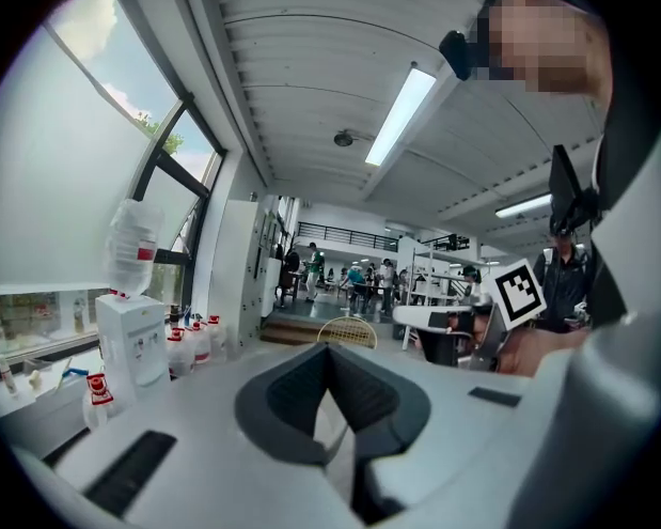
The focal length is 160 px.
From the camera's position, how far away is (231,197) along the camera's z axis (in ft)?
5.66

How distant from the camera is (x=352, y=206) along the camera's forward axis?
10.088 feet

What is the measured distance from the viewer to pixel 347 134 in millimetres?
1323

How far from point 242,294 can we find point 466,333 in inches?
73.83

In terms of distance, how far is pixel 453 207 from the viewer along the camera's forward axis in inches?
111.17

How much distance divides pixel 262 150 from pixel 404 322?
2.78 m

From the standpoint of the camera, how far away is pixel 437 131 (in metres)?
1.32

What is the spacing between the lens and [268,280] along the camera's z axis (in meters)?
2.49

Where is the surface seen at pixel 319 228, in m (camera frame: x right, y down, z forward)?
(-0.375, -1.281, 5.586)

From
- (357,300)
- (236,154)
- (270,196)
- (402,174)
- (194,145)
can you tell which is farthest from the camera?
(357,300)

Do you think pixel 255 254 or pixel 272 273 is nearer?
pixel 255 254

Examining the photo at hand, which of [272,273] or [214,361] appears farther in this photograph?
[272,273]

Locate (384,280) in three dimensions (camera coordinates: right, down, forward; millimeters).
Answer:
(1507, 445, 4339)

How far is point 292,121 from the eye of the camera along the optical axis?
1.51 meters

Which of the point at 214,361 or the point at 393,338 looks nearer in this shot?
the point at 214,361

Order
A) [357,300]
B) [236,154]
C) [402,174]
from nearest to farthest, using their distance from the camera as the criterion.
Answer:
[236,154]
[402,174]
[357,300]

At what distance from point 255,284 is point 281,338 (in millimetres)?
904

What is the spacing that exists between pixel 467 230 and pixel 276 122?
4.58m

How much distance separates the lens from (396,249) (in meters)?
5.82

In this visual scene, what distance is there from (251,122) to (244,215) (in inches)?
46.72

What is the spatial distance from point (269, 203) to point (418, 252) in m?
3.33

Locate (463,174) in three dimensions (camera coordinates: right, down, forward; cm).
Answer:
(201.1, -134.4, 184.3)

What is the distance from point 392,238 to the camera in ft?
18.89
